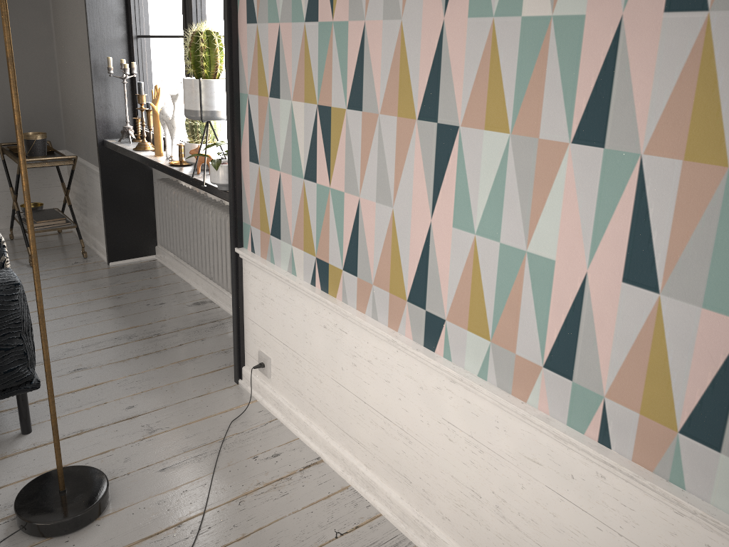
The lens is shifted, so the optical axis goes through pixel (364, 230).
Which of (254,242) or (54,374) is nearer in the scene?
(254,242)

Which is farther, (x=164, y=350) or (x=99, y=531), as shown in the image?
(x=164, y=350)

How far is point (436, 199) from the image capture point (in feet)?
5.16

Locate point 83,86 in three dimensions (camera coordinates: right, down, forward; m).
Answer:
(-1.77, -0.91, 3.97)

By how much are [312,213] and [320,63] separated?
1.55 feet

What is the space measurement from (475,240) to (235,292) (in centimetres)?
132

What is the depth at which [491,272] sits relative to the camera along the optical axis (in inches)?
57.6

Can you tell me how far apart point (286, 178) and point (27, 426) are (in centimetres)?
129

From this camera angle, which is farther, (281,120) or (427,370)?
(281,120)

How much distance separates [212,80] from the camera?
251cm

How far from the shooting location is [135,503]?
1.93 m

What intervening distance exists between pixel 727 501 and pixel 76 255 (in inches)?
157

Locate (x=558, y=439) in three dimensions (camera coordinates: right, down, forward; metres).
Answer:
(0.42, 0.45, 1.35)

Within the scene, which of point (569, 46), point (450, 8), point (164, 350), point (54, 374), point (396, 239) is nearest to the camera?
point (569, 46)

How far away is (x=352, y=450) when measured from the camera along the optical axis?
6.73ft

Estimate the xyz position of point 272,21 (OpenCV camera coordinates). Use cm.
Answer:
(-30, -68, 207)

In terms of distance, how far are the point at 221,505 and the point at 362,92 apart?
1316 mm

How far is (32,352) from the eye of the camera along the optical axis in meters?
2.23

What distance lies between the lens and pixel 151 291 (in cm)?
359

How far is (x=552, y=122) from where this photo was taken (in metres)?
1.27

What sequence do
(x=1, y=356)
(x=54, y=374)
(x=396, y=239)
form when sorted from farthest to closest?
(x=54, y=374) > (x=1, y=356) > (x=396, y=239)

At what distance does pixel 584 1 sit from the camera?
3.86ft

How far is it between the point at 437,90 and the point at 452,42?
117 millimetres
